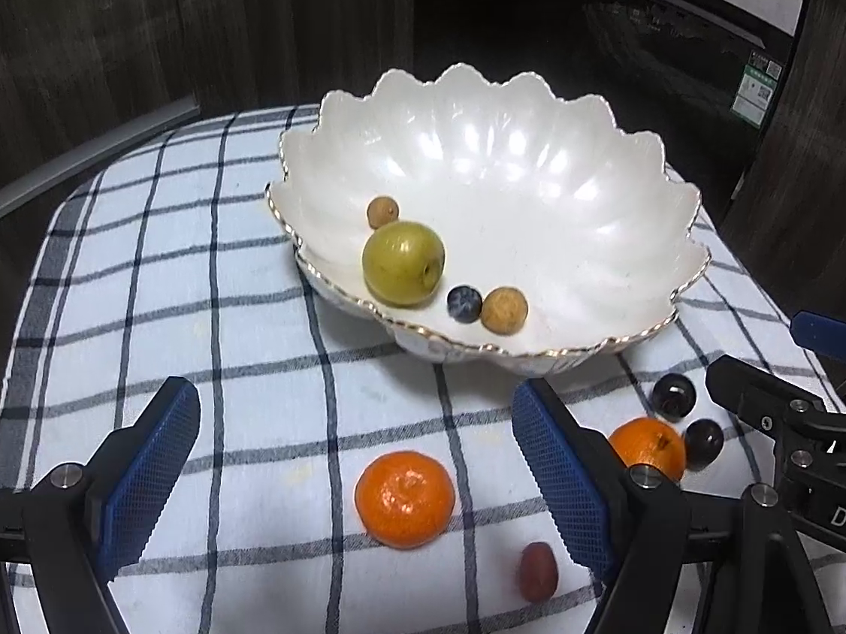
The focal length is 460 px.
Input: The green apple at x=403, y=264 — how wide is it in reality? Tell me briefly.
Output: Roughly 48 mm.
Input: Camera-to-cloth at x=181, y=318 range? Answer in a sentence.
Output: The cloth at x=181, y=318 sits about 279 mm away.
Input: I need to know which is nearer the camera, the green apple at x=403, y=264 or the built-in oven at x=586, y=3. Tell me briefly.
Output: The green apple, it seems.
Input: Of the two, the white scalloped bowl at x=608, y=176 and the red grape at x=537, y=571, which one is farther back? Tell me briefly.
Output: The white scalloped bowl, by depth.
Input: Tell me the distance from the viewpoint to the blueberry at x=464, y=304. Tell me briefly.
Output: Looks like 259 mm.
